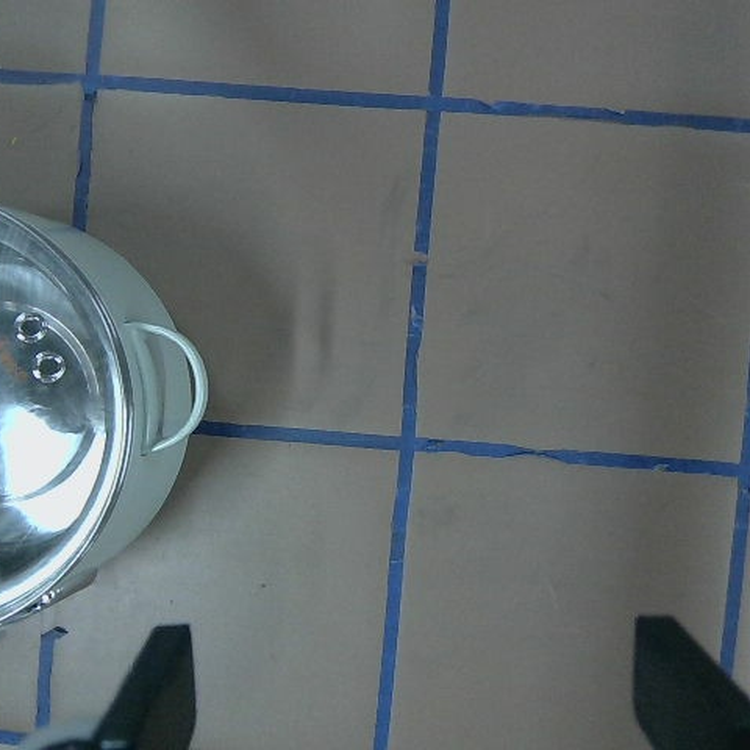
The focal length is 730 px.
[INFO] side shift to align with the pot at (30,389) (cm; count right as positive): -22.6
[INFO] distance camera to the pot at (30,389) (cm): 47.8
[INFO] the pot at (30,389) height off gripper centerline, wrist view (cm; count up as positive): 1.3
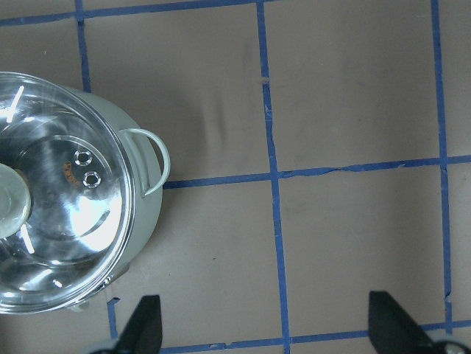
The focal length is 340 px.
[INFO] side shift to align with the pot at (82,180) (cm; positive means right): -20.8
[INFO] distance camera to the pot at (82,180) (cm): 43.3
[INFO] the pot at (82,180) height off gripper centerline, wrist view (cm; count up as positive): 2.3
